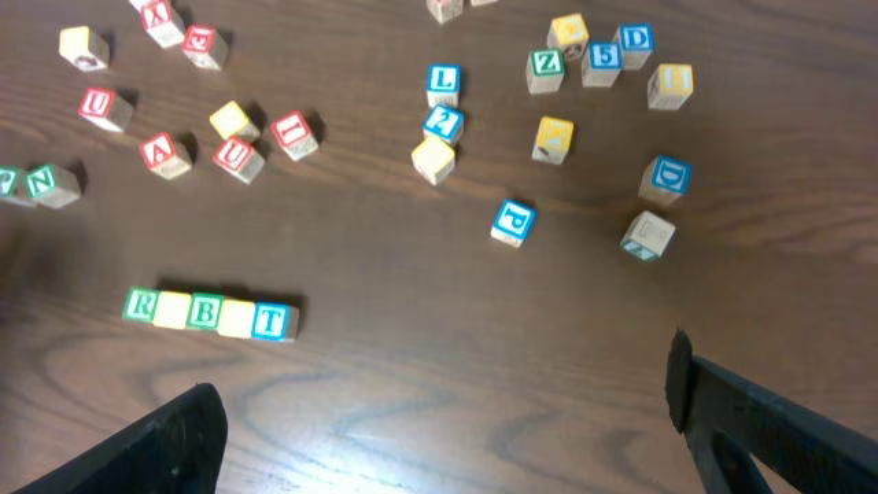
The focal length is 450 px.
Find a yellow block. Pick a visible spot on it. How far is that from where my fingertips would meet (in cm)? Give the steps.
Where the fingertips would meet: pixel (433, 408), depth ~ 9.5 cm
Yellow block: pixel (172, 308), depth ~ 39.2 cm
Forward = object depth - fingertip depth = 39.2 - 9.5 = 29.7 cm
Right of the fingertips ~ -23.3 cm
Down from the fingertips ~ 2.1 cm
Distance = sqrt(forward**2 + right**2 + down**2) = sqrt(29.7**2 + (-23.3)**2 + 2.1**2) = 37.8 cm
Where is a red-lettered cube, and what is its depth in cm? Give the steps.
Pixel: (162, 151)
Opposite edges: (155, 136), (176, 177)
Size in the image = sqrt((176 - 155)**2 + (177 - 136)**2) = 46 px
True size ~ 4.3 cm
Distance from the camera = focal length * true size / size in the image = 450 * 4.3 / 46 = 42.1 cm
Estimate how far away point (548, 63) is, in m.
0.428
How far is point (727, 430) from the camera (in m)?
0.078
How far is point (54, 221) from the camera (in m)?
0.449
